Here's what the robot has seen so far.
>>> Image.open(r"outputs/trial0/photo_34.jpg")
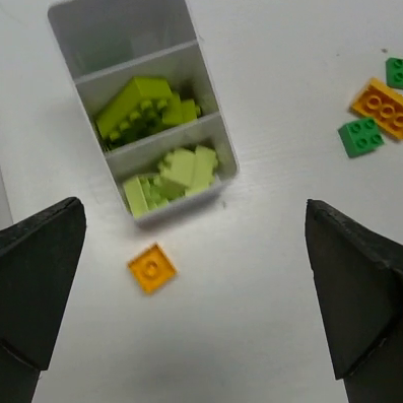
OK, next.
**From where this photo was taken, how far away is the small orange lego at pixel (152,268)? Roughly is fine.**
about 34 centimetres

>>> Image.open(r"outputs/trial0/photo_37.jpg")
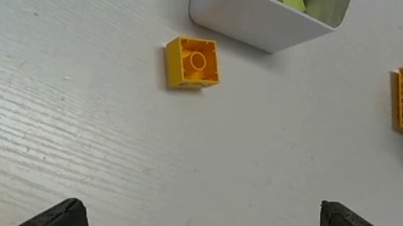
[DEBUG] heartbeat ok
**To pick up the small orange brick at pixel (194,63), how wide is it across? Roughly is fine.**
about 4 centimetres

